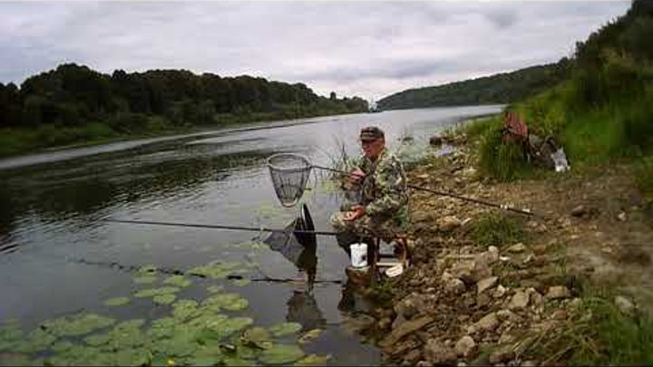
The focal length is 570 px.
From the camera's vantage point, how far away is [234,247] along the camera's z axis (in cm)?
1048

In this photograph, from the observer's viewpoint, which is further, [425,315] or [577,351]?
[425,315]

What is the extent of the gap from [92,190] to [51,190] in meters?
2.32

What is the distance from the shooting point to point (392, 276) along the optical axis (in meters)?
7.34

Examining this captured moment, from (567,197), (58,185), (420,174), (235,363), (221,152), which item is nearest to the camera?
(235,363)

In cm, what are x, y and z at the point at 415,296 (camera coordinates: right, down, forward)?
(102, 129, 646)

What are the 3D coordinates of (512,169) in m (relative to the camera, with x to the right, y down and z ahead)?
(3.71, -0.27, 11.27)

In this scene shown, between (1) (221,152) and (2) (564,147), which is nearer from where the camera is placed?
(2) (564,147)

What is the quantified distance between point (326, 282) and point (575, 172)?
5.06 m

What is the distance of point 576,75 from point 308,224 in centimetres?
813

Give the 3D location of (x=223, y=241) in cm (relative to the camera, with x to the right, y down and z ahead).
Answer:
(-201, 114, 1107)

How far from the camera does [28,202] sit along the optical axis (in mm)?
19828

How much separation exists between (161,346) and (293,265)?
3.37 meters

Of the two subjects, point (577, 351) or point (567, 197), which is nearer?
point (577, 351)

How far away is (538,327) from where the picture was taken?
16.8ft

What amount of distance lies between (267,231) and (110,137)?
2676 inches

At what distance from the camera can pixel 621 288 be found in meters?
5.39

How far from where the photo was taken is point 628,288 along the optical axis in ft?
17.6

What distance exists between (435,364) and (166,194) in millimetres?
14947

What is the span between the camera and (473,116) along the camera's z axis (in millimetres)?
59469

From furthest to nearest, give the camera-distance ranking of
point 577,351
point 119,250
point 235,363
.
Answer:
point 119,250
point 235,363
point 577,351

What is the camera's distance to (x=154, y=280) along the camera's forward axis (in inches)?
350

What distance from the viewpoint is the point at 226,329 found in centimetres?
649
